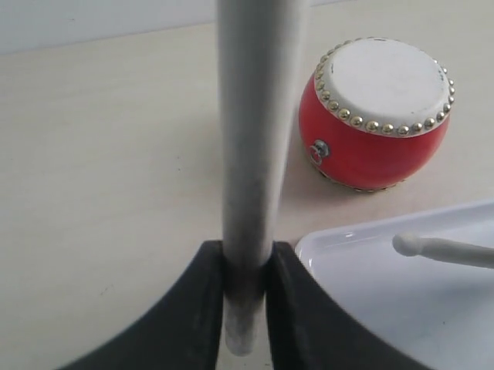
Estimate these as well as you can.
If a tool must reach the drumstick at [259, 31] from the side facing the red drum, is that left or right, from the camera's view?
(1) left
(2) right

2

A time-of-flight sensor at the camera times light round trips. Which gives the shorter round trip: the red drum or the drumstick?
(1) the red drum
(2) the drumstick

2

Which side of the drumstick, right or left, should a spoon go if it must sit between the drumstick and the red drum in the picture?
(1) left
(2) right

2

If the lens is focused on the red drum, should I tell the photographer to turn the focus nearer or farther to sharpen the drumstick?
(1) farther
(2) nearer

2

